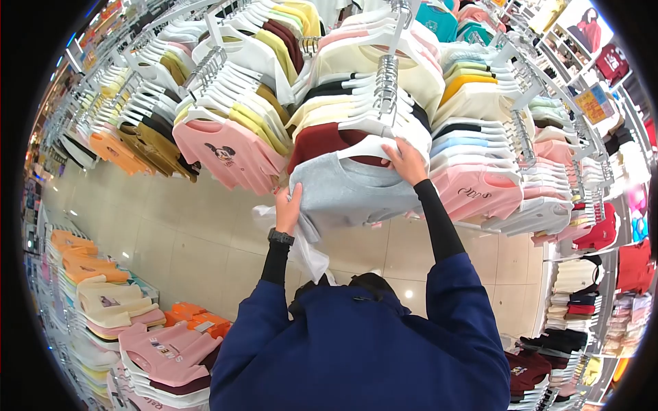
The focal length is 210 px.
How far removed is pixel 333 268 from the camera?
150.9cm

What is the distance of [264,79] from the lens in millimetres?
596

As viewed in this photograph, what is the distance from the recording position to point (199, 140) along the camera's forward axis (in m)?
0.62

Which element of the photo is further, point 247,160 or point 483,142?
point 247,160

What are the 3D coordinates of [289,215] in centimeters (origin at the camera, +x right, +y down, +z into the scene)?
(-12.7, 0.5, 47.2)

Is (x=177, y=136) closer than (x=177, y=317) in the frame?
Yes

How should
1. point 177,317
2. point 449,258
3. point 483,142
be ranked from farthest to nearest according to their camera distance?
point 177,317
point 483,142
point 449,258

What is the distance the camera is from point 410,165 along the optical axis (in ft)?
1.40

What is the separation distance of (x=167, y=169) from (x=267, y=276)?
49.26 inches

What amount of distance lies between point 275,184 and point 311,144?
469mm

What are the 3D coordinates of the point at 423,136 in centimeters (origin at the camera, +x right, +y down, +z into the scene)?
(25.0, -24.5, 60.5)

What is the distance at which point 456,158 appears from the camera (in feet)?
1.99

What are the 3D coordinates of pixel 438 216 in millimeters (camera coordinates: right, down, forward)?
(192, 7, 399)

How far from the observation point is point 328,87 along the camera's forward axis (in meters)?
0.58

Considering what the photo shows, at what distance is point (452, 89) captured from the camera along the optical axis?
555 mm

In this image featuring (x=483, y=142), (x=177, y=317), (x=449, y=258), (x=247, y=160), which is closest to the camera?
(x=449, y=258)

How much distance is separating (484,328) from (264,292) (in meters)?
0.45

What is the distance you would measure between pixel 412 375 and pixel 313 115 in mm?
643

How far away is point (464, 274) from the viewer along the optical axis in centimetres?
35.3

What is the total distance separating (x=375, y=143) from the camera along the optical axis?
45.2 cm

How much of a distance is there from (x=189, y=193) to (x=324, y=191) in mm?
1603

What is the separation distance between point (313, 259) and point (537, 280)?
309.3 centimetres
